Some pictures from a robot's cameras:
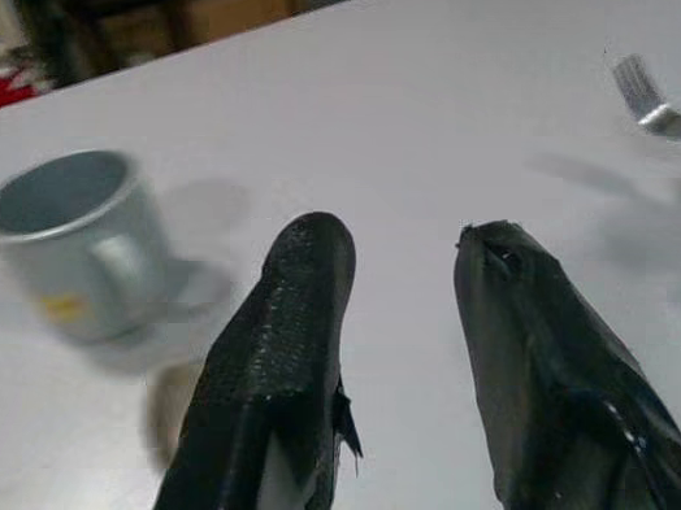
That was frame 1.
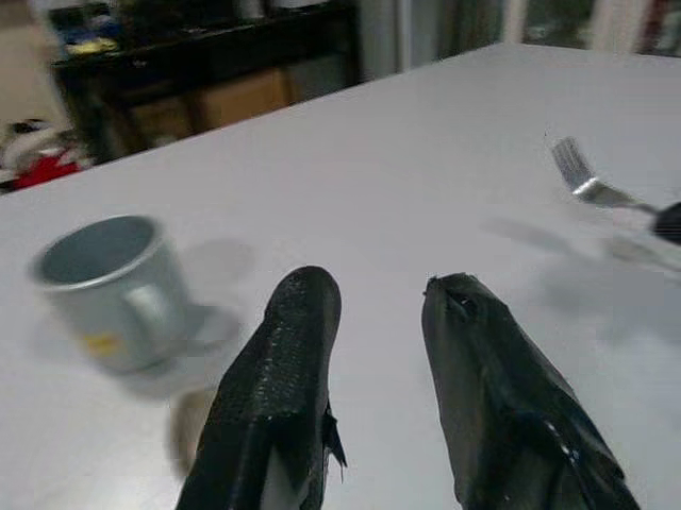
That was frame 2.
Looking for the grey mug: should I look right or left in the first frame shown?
left
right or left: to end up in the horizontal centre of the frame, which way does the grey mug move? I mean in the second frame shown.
right
